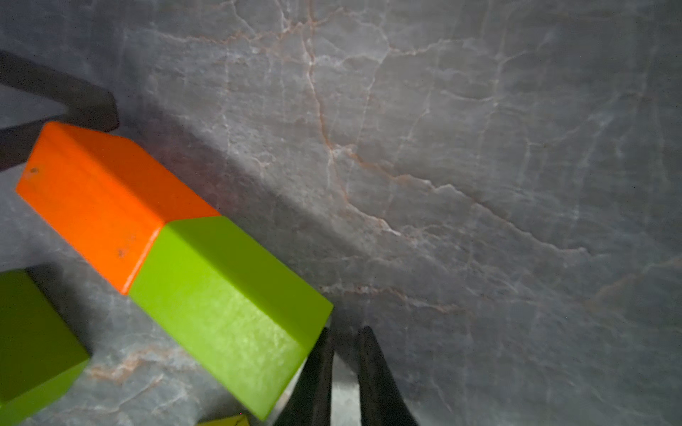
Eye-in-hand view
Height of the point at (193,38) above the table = 0 mm.
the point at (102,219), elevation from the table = 32 mm.
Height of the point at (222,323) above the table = 31 mm.
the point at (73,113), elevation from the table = 31 mm.
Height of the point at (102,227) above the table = 32 mm.
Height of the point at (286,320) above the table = 28 mm.
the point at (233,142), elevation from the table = 0 mm.
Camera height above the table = 98 mm.
